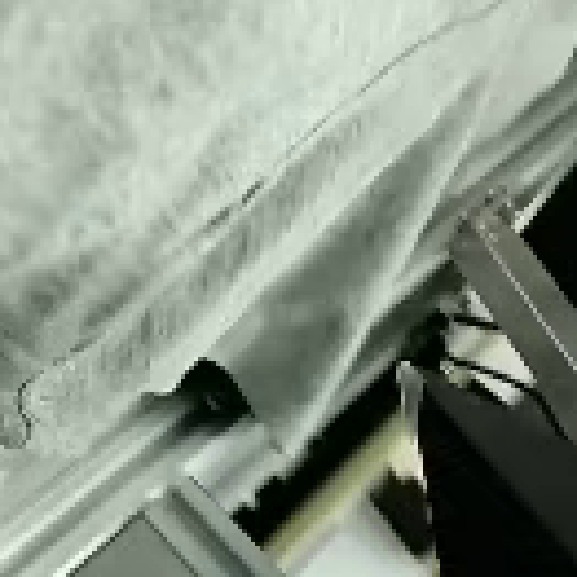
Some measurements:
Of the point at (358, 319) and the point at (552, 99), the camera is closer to the point at (358, 319).
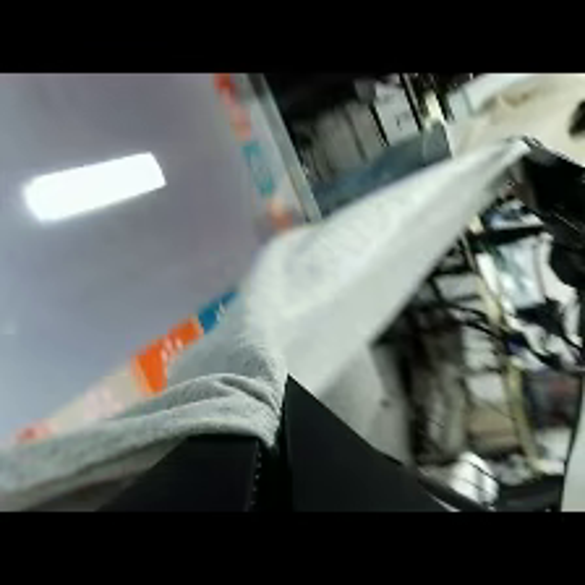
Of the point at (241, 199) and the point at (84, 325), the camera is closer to the point at (84, 325).
